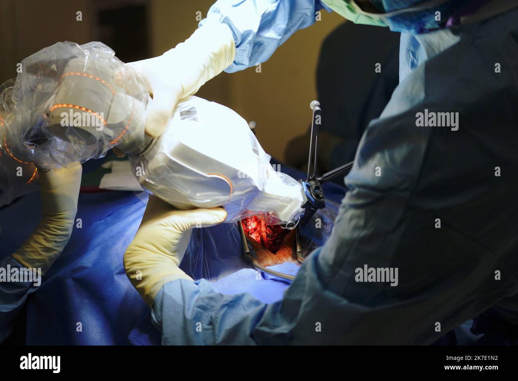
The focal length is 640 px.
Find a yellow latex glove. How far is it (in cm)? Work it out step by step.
Location: (185, 70)
Edge pixels: (115, 150), (227, 26)
Span in pixels = sqrt((227 - 115)^2 + (150 - 26)^2) = 167 px
Physical span: about 25.0 cm
Distance from the camera = focal length * physical span / span in pixels = 640 * 25.0 / 167 = 95.8 cm
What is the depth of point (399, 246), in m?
0.733
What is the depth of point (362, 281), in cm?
74.2
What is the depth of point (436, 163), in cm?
71.5
